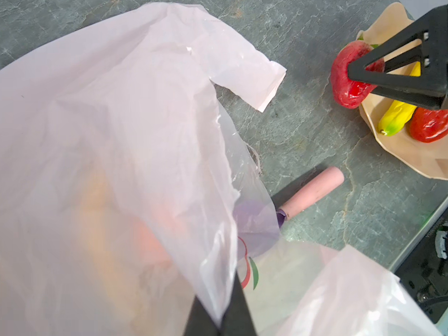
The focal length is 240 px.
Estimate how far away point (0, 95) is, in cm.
28.0
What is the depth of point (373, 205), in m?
0.34
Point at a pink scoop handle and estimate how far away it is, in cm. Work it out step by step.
Location: (331, 177)
Endpoints: (284, 213), (340, 171)
Size in the image = √((340 - 284)² + (213 - 171)²) = 70 px
Physical size ≈ 9.2 cm
Depth = focal length · physical size / size in the image = 240 · 9.2 / 70 = 31.5 cm
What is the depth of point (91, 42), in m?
0.31
